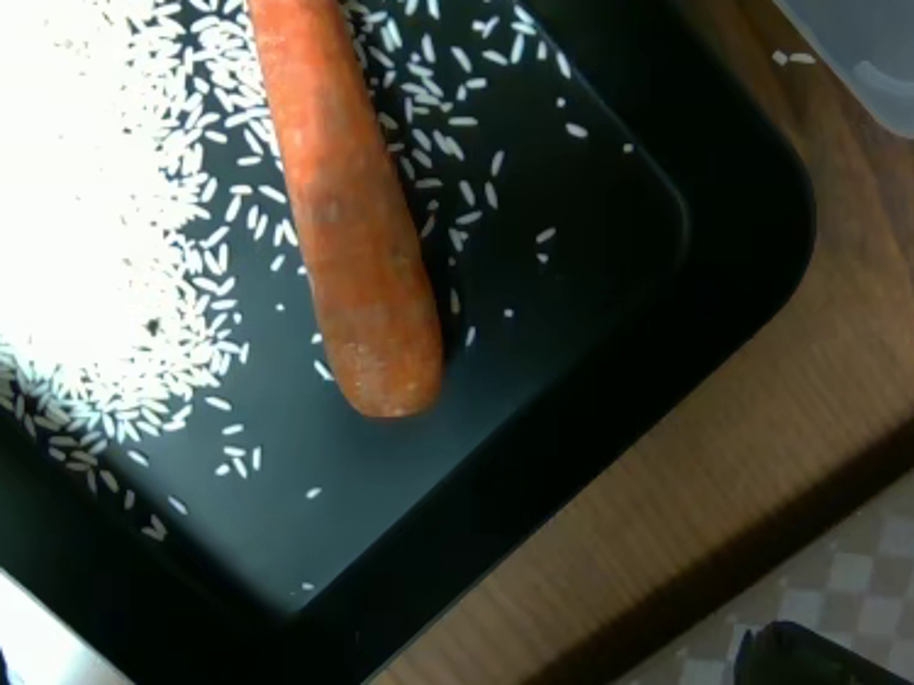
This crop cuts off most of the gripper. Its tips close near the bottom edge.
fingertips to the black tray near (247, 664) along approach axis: 8.9 cm
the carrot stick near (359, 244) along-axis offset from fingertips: 10.5 cm
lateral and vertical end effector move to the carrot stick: Left by 0.2 cm, up by 2.3 cm
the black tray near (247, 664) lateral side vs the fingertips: Left
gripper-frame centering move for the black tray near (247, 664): Left by 3.2 cm, down by 8.9 cm
